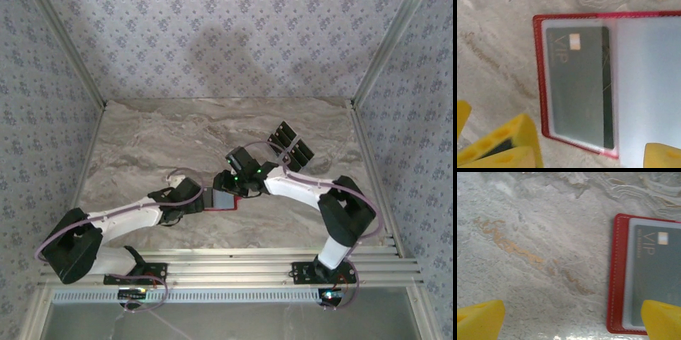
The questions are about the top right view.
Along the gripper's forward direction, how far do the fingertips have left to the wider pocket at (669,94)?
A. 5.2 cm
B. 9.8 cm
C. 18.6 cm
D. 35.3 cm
A.
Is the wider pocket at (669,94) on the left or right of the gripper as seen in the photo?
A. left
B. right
B.
